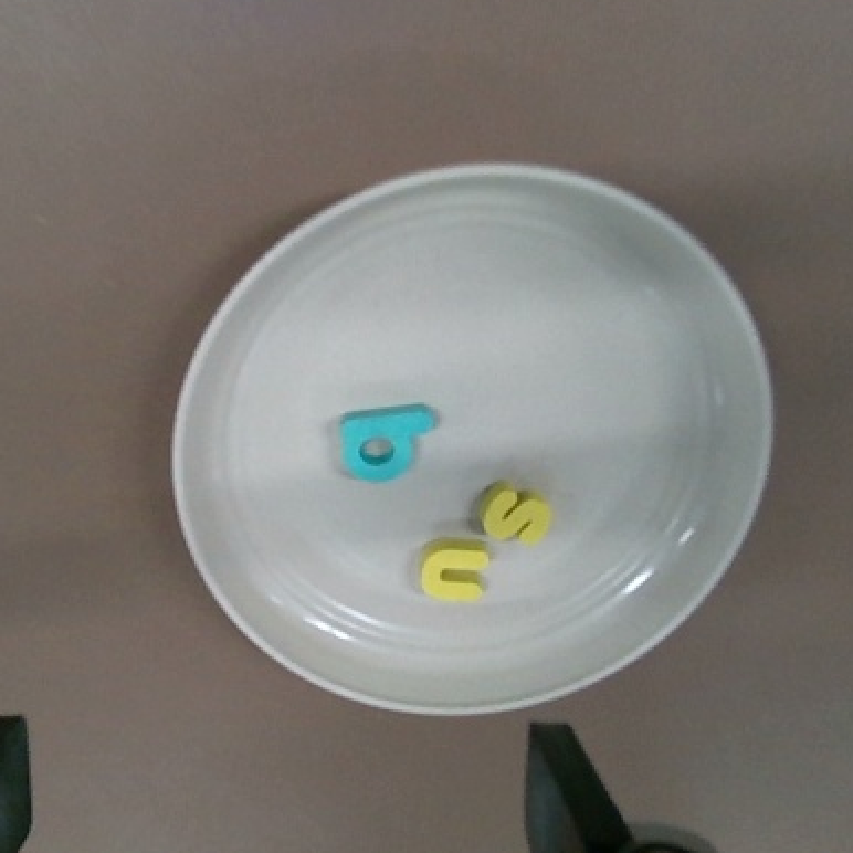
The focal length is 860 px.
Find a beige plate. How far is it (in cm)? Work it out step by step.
Position in the image: (295, 339)
Edges: (173, 439), (770, 439)
Apparent size = 770 − 173 = 597 px
Real size ≈ 19.7 cm
Distance from the camera = focal length × real size / apparent size = 860 × 19.7 / 597 = 28.4 cm
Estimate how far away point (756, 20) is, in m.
0.26
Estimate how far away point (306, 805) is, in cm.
36.8
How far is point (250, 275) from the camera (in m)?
0.26
